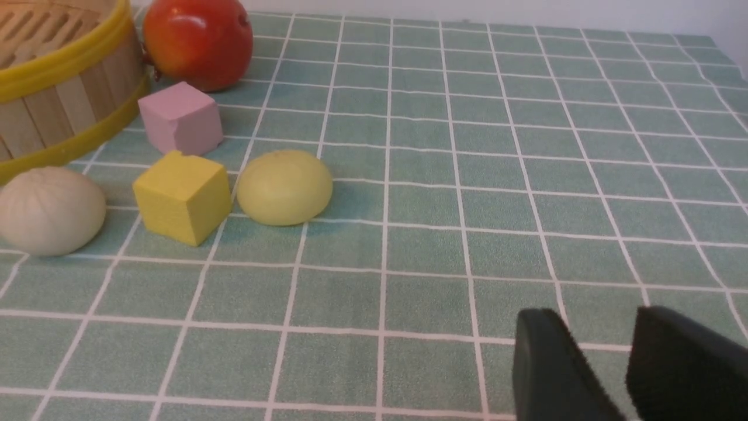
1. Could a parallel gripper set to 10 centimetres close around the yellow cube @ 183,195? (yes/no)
yes
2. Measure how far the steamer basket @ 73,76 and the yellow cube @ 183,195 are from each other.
12.5 centimetres
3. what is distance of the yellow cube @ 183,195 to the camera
28.2 centimetres
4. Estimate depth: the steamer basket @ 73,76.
33.1 centimetres
